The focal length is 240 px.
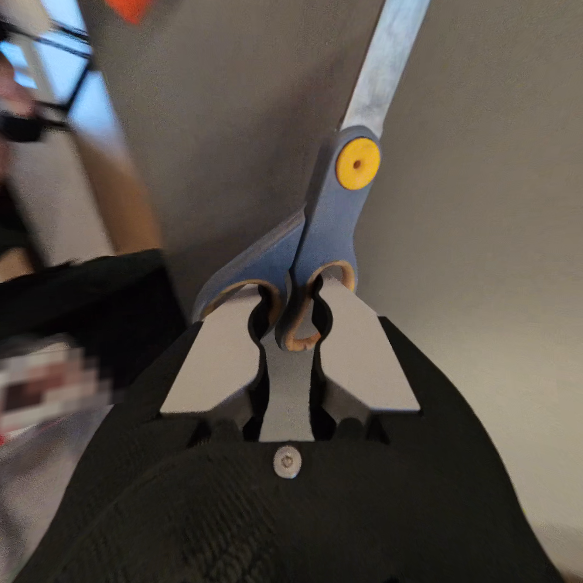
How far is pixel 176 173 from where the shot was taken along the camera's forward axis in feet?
0.74

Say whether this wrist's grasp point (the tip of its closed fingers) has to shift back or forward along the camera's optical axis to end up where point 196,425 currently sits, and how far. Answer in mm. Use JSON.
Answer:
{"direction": "back", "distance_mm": 92}

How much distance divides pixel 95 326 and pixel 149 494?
0.26 meters

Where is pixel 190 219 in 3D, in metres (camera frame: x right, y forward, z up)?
(-0.097, 0.235, 0.069)

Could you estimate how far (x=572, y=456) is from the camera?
13.2 centimetres

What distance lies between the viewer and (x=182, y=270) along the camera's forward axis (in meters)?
0.27

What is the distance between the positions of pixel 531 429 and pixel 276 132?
0.777 feet

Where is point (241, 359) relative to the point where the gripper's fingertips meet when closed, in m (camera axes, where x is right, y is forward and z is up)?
(-0.014, -0.075, -0.035)

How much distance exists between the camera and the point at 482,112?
0.11 meters

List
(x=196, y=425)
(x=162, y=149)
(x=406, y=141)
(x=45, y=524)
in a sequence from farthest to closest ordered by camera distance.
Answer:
(x=45, y=524), (x=162, y=149), (x=406, y=141), (x=196, y=425)

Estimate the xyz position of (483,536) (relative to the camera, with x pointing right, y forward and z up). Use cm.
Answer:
(3.2, 4.1, -4.1)

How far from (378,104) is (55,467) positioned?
1.06m

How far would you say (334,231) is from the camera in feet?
0.32

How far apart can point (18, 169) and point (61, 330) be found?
2925 millimetres

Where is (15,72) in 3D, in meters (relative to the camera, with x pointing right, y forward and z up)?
(-0.197, 0.174, 0.156)

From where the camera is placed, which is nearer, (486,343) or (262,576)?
(262,576)

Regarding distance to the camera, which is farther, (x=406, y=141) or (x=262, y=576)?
(x=406, y=141)

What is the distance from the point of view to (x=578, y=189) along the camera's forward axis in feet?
0.34

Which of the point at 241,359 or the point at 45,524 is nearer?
the point at 241,359

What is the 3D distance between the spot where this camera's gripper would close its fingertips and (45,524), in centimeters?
107.4

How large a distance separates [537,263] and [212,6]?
9.83 inches

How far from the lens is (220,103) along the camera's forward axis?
18.1cm

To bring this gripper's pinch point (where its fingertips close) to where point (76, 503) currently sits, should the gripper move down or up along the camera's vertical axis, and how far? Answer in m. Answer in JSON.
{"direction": "down", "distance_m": 0.055}

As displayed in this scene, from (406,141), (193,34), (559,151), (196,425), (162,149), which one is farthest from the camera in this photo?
(162,149)

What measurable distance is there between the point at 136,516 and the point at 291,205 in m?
0.17

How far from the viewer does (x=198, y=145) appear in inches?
8.03

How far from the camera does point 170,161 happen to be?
227 millimetres
